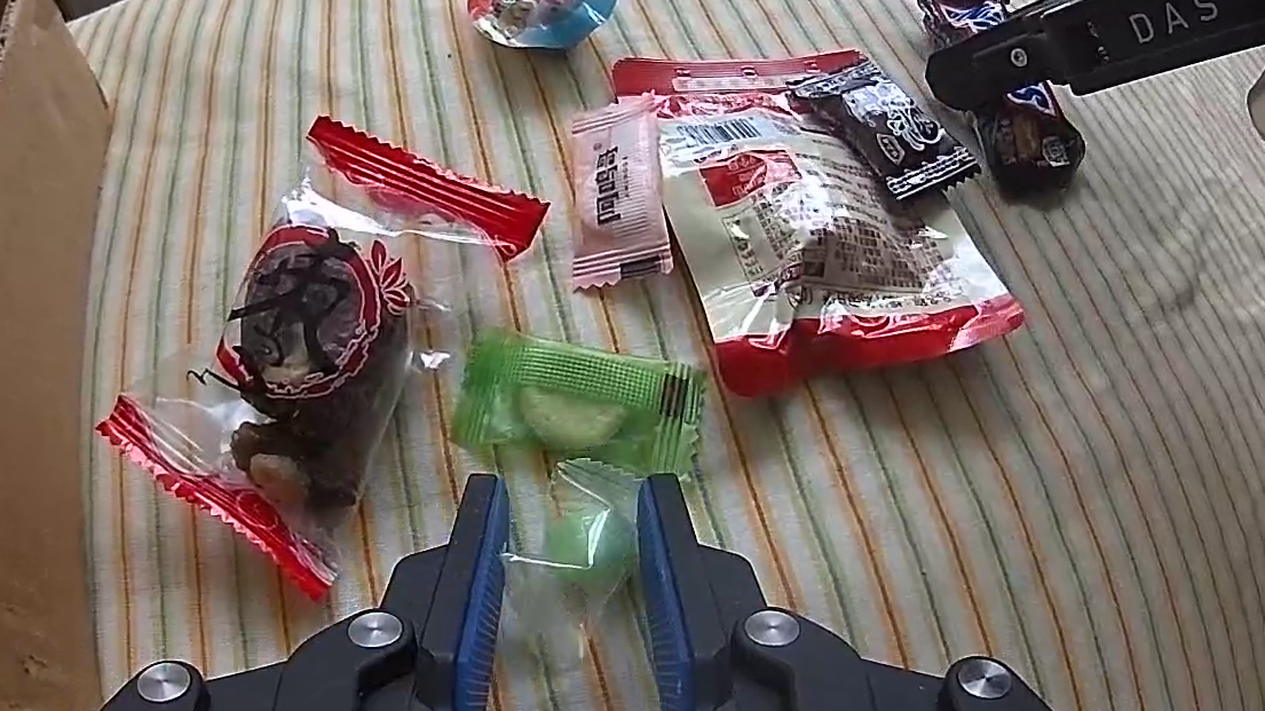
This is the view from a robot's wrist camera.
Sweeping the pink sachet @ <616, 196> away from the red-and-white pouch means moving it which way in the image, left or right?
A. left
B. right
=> A
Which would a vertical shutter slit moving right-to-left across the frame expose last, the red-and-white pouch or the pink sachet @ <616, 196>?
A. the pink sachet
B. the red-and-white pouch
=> A
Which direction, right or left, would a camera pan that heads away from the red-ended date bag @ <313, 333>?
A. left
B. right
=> B
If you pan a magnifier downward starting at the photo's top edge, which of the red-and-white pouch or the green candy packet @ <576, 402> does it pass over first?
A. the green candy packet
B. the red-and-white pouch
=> B
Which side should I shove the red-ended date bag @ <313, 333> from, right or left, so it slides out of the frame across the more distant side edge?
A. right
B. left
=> B
